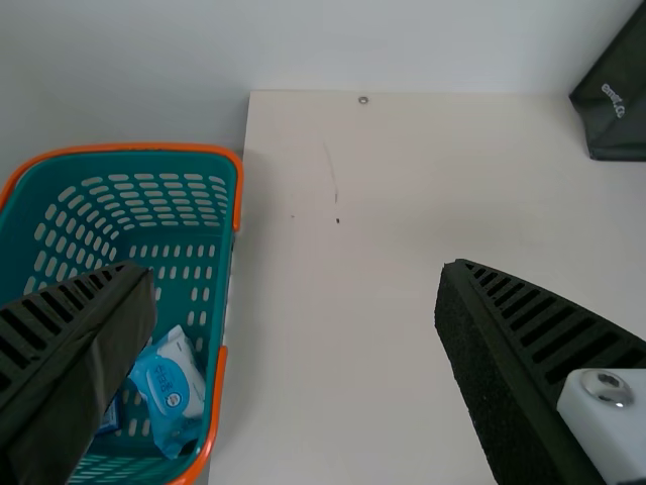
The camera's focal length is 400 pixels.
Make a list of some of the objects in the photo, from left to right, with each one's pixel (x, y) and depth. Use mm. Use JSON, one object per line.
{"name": "blue wet wipes pack", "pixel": [166, 374], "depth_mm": 496}
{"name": "teal plastic basket", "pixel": [173, 210], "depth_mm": 598}
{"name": "black bag", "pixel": [610, 100], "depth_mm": 520}

